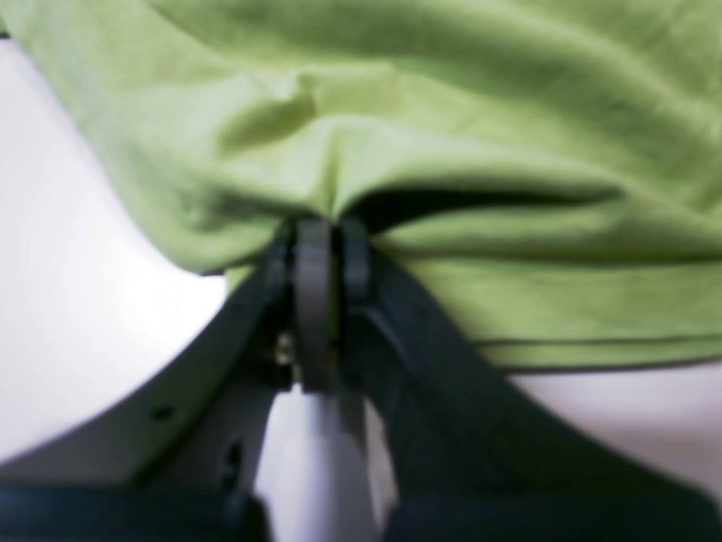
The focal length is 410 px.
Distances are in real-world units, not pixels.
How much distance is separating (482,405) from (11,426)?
14.6 centimetres

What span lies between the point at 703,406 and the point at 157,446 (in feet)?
0.411

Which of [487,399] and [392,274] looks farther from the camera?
[392,274]

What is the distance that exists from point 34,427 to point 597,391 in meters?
0.162

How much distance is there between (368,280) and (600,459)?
4.9cm

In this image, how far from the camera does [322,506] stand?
0.112 meters

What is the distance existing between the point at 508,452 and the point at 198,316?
96 millimetres

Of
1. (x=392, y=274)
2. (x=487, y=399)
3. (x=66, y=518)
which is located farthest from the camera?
(x=392, y=274)

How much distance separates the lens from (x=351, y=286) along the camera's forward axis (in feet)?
0.284

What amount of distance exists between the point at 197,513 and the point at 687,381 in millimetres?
119

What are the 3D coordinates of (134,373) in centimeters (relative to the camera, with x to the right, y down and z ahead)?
(-6.9, 3.1, 12.0)

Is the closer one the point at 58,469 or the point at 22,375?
the point at 58,469

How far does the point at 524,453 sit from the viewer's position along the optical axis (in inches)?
2.03

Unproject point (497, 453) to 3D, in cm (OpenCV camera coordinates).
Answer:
(1.6, 2.2, 5.1)

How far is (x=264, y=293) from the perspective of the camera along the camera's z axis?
0.277 ft

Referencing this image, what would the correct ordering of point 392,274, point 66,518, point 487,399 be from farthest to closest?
point 392,274 → point 487,399 → point 66,518

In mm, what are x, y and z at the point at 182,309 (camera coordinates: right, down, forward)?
(-55, 12, 121)

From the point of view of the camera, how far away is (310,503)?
0.113 metres

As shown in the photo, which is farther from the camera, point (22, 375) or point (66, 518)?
point (22, 375)

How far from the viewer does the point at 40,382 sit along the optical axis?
0.122 meters

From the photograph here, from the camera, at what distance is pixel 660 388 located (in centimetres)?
10.8

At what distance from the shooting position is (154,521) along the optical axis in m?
0.036

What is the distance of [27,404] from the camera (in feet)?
0.399
